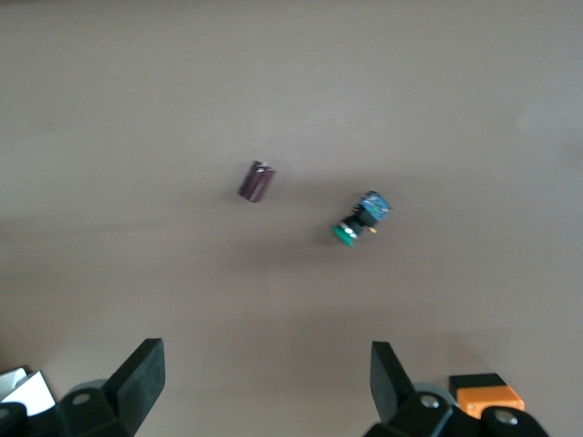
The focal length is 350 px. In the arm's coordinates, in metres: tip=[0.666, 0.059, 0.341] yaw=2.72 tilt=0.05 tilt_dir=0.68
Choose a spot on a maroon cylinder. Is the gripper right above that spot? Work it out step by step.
Maroon cylinder: pixel (257, 180)
Where the gripper would land: (289, 223)
Offset right in the picture: about -0.041 m
Offset up in the picture: about 0.063 m
Picture right, in the arm's axes = (cos(yaw), sin(yaw)) = (cos(2.72), sin(2.72)) = (-0.912, 0.409)
Picture up, in the arm's axes = (-sin(yaw), cos(yaw)) = (-0.409, -0.912)
Move = offset right * picture right + offset up * picture up = -0.041 * (-0.912, 0.409) + 0.063 * (-0.409, -0.912) = (0.012, -0.074) m
Goal = tip + move = (0.666, 0.059) + (0.012, -0.074) = (0.678, -0.015) m
Distance to move = sqrt(0.012^2 + (-0.074)^2) = 0.075 m
Lined up (within 0.02 m)? 0.075 >= 0.02, so no
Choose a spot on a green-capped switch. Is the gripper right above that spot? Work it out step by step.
Green-capped switch: pixel (360, 219)
Where the gripper would land: (289, 223)
Offset right in the picture: about 0.097 m
Offset up in the picture: about 0.008 m
Picture right, in the arm's axes = (cos(yaw), sin(yaw)) = (cos(2.72), sin(2.72)) = (-0.912, 0.409)
Picture up, in the arm's axes = (-sin(yaw), cos(yaw)) = (-0.409, -0.912)
Move = offset right * picture right + offset up * picture up = 0.097 * (-0.912, 0.409) + 0.008 * (-0.409, -0.912) = (-0.092, 0.032) m
Goal = tip + move = (0.666, 0.059) + (-0.092, 0.032) = (0.574, 0.091) m
Distance to move = sqrt((-0.092)^2 + 0.032^2) = 0.097 m
Lined up (within 0.02 m)? 0.097 >= 0.02, so no
